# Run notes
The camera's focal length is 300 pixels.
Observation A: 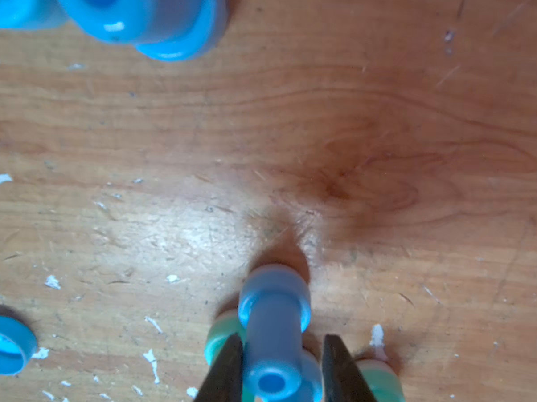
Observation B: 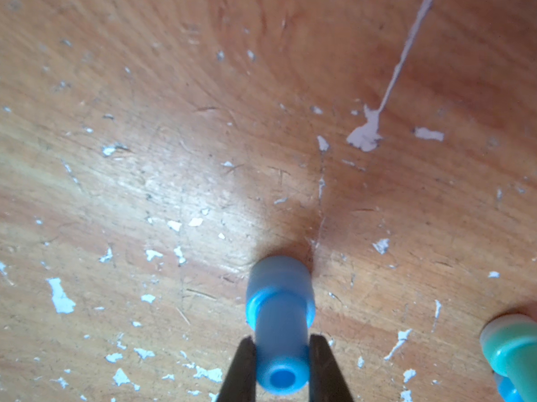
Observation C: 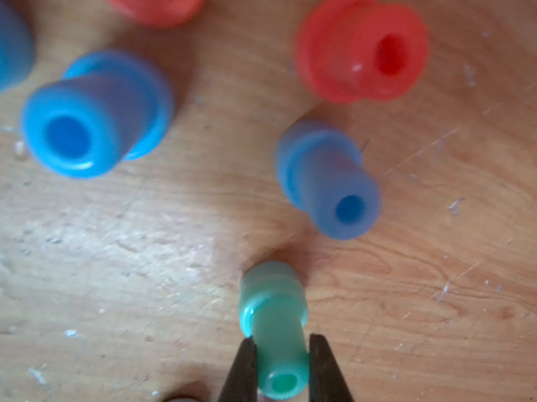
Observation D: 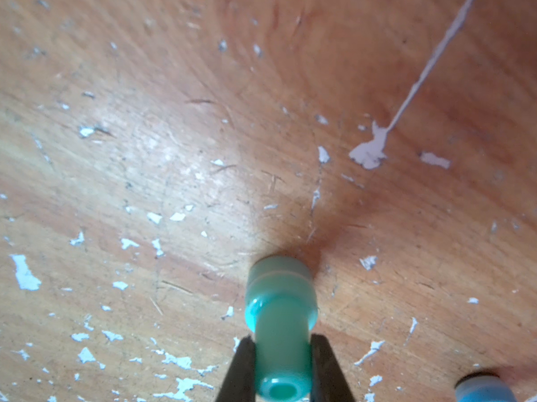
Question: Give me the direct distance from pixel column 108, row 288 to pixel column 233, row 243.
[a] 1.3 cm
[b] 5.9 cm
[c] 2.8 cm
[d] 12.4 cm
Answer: b

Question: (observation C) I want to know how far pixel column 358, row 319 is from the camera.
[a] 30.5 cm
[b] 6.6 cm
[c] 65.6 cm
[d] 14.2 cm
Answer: d

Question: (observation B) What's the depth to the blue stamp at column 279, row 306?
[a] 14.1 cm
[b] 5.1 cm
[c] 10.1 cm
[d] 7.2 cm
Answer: c

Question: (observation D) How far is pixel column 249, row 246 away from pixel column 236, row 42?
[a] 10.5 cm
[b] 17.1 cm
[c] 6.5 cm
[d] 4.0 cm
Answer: c

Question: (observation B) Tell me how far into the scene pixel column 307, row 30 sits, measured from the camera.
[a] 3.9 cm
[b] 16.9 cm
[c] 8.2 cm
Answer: c

